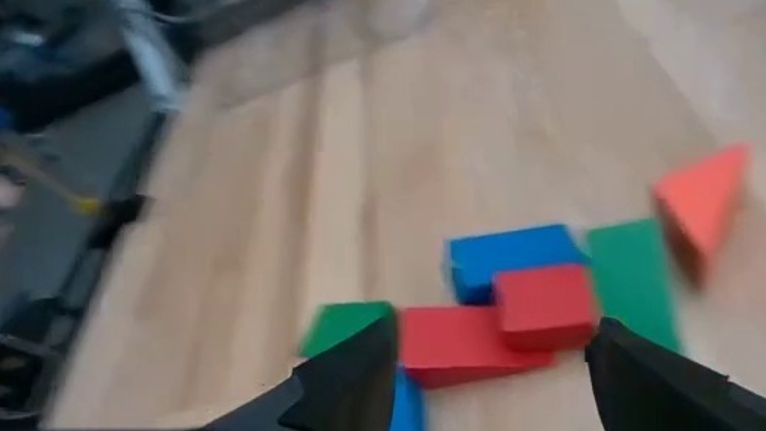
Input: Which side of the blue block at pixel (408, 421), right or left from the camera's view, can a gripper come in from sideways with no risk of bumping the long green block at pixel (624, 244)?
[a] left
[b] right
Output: [a] left
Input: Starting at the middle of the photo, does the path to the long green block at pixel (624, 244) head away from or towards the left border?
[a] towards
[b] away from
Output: [b] away from
